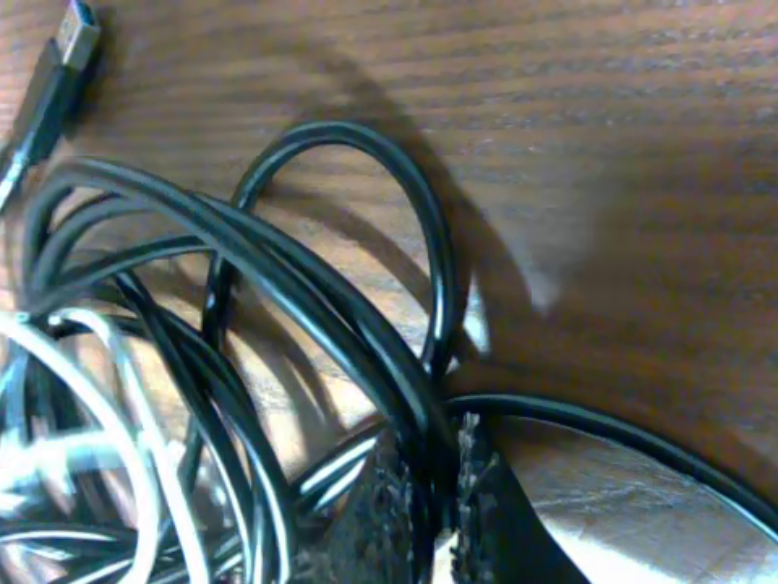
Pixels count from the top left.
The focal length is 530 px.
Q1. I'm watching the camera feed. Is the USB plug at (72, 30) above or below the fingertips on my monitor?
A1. Above.

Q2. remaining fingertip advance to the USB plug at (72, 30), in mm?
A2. 67 millimeters.

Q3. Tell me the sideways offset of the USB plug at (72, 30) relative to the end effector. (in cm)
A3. 8.4 centimeters left.

